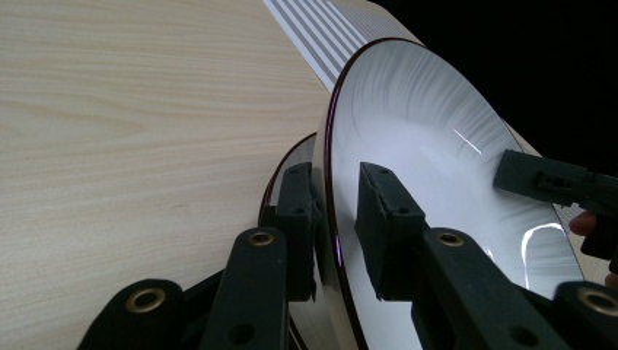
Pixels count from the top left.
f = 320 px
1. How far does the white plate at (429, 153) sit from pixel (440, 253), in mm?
approx 135 mm
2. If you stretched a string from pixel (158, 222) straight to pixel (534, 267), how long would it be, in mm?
214 mm or so.
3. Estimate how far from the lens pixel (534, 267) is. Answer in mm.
Estimated at 188 mm.
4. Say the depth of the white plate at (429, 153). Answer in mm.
Approximately 189 mm.
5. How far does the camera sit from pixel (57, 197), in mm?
Somewhere near 143 mm.
